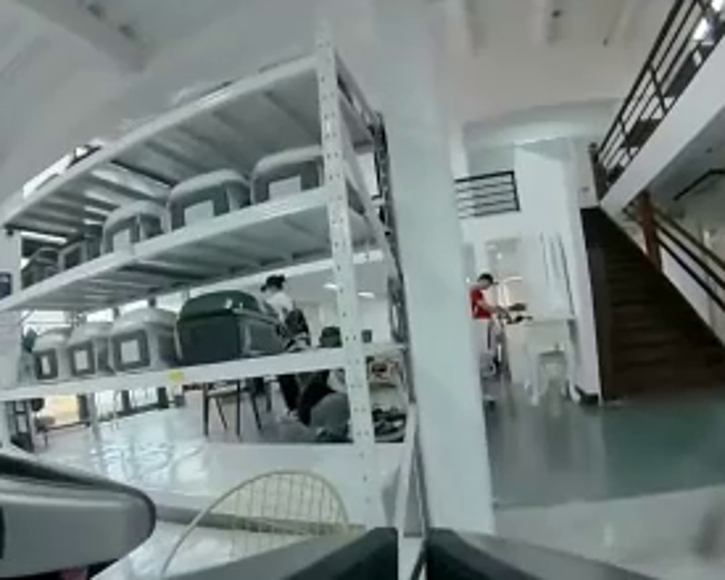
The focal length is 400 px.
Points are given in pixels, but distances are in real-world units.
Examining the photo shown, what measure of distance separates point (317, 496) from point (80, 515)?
1.021m

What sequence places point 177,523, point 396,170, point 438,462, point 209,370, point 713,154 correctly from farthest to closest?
point 713,154 → point 177,523 → point 396,170 → point 438,462 → point 209,370

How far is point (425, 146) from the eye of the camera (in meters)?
1.443

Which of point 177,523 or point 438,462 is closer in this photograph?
point 438,462

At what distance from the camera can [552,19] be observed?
5.910 m

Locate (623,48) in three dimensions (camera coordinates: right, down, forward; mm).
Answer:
(4912, -4937, 6313)

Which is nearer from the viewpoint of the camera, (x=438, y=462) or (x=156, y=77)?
(x=438, y=462)

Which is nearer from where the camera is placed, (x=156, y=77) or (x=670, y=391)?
(x=156, y=77)

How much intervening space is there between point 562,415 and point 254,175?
8.613 ft

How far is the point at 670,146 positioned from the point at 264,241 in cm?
437.5

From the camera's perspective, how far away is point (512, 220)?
6.914 m

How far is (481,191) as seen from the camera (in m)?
7.397

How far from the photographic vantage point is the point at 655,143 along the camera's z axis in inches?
150.38

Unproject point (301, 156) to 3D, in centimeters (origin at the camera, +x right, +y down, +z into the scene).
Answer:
(-19.3, -41.7, 124.0)

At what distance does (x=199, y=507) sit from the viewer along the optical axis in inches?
43.71

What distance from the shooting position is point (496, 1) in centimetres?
573.8

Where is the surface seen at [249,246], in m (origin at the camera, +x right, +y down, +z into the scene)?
(-0.425, -0.166, 1.493)

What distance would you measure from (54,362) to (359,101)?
1748 mm

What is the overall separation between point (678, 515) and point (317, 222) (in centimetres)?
177.0

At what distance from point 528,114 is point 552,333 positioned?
229.10 inches

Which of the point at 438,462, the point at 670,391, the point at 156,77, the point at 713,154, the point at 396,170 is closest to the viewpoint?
the point at 438,462

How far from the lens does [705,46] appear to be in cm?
269.7

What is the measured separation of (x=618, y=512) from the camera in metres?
1.202
